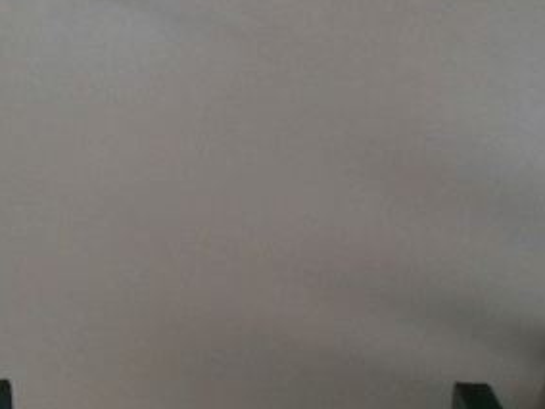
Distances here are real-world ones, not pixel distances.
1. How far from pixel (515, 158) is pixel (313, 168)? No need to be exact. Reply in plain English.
roughly 0.16 m
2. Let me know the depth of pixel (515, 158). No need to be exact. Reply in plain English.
Roughly 0.59 m from the viewpoint.
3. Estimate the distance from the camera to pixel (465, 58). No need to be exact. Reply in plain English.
About 0.57 m.
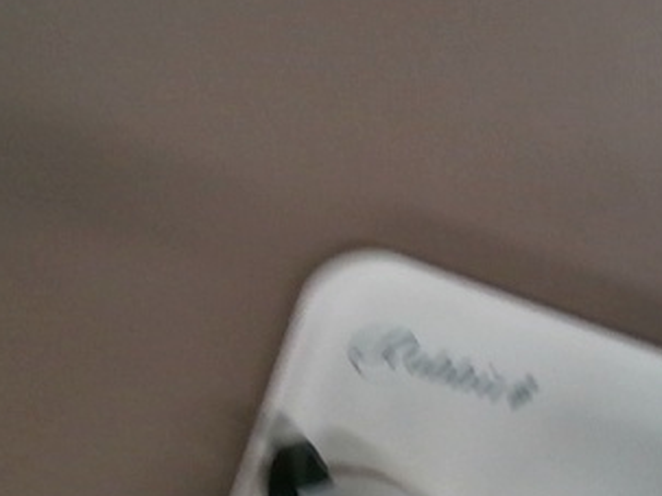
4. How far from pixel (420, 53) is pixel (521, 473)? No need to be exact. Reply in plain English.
roughly 0.20 m
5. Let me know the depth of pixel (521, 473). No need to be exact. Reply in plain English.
Roughly 0.40 m from the viewpoint.
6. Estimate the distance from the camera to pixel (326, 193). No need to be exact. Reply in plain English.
About 0.37 m.
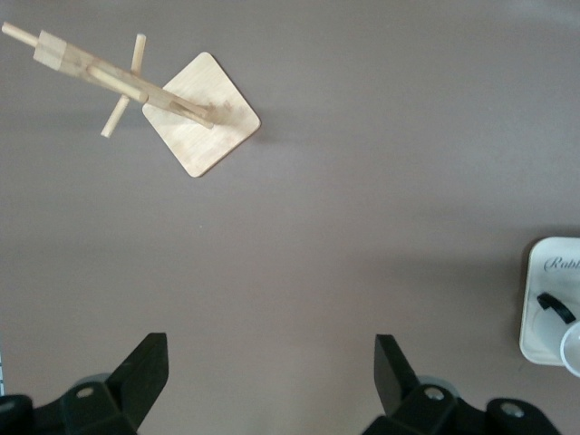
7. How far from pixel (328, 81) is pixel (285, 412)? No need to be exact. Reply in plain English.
roughly 0.62 m
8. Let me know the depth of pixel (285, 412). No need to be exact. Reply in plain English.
Roughly 0.68 m from the viewpoint.
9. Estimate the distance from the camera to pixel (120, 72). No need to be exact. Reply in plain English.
About 0.36 m.
